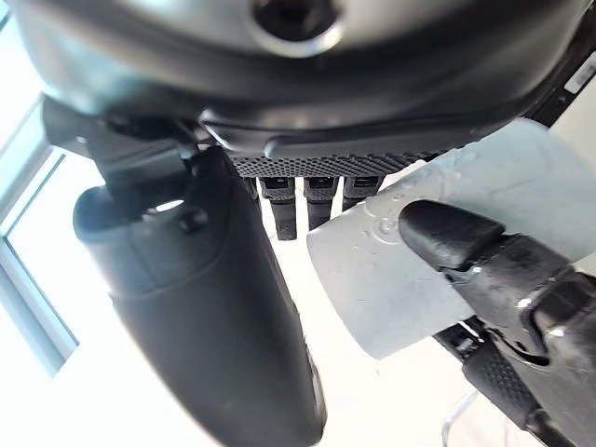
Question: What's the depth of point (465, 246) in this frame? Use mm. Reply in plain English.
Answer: Point (465, 246) is at a depth of 93 mm.

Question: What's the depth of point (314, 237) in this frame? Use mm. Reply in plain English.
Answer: Point (314, 237) is at a depth of 144 mm.

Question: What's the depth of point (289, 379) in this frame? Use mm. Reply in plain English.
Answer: Point (289, 379) is at a depth of 70 mm.

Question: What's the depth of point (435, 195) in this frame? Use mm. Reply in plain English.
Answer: Point (435, 195) is at a depth of 118 mm.

